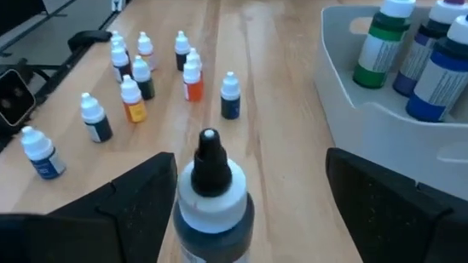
### If you covered the right half of this photo with your hand, would most of the blue-capped bottle located at column 460, row 49 still be visible?
[a] no [b] yes
a

### Which vertical rule-of-thirds line is the purple-tipped bottle located at column 451, row 7 farther from: left or right?
[a] left [b] right
a

### Were the photo reflected across its vertical midline, where would the purple-tipped bottle located at column 451, row 7 end up, left or right?
[a] left [b] right
a

